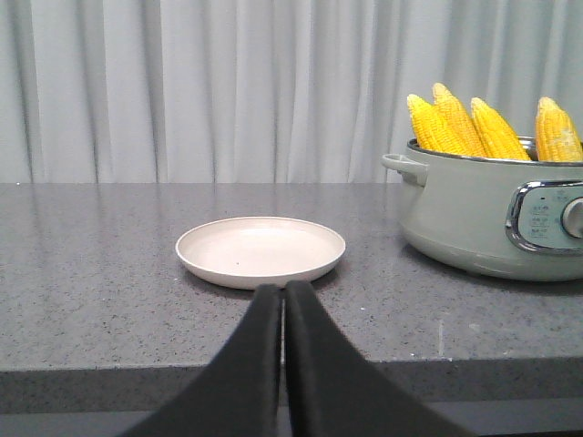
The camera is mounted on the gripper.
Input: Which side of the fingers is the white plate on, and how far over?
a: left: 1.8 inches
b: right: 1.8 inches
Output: a
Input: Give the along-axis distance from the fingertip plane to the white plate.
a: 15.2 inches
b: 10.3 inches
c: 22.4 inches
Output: a
